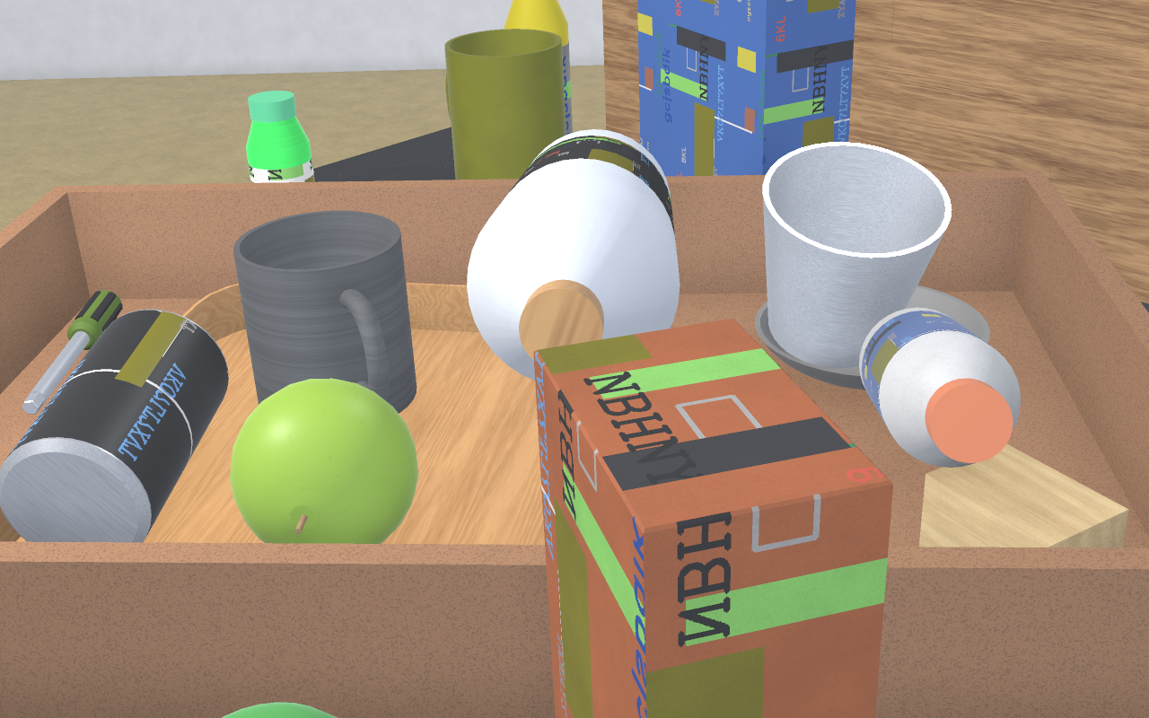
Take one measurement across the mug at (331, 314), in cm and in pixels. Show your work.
Physical span ~ 8.1 cm
Endpoints: (245, 324), (408, 307)
Span in the image = sqrt((408 - 245)**2 + (324 - 307)**2) = 164 px
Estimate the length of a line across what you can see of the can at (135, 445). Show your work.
Physical span ~ 6.3 cm
Endpoints: (52, 398), (181, 472)
Span in the image = sqrt((181 - 52)**2 + (472 - 398)**2) = 149 px
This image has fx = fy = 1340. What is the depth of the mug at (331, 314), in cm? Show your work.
Distance = focal length * physical span / span in the image = 1340 * 8.1 / 164 = 66.2 cm
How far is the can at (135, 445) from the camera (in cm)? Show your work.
Distance = focal length * physical span / span in the image = 1340 * 6.3 / 149 = 56.7 cm
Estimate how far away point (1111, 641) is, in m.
0.453
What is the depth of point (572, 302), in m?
0.475
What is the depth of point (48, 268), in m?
0.800
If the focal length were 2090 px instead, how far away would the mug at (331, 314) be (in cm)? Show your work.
Distance = focal length * physical span / span in the image = 2090 * 8.1 / 164 = 103.2 cm
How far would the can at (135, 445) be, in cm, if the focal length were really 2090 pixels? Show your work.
Distance = focal length * physical span / span in the image = 2090 * 6.3 / 149 = 88.4 cm
